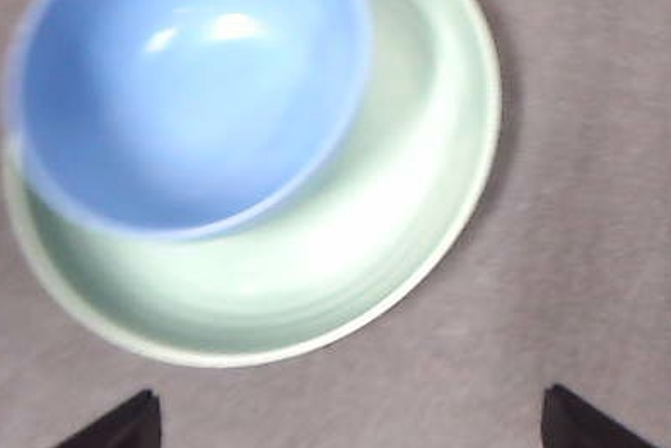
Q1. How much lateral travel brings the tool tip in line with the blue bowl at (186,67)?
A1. Left: 7.4 centimeters

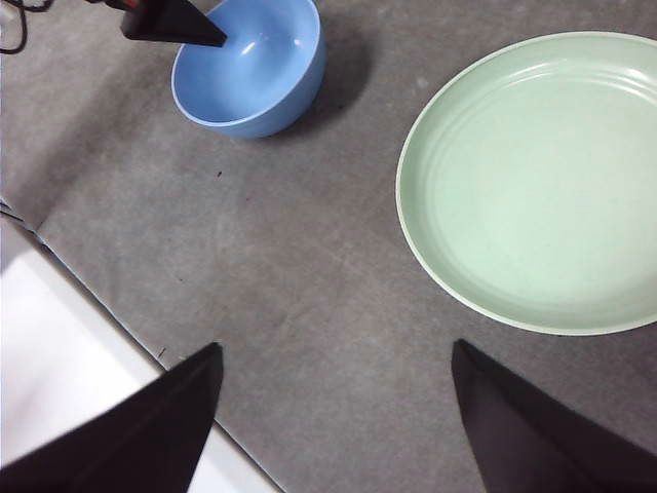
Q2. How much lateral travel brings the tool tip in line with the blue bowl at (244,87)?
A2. Left: 8.4 centimeters

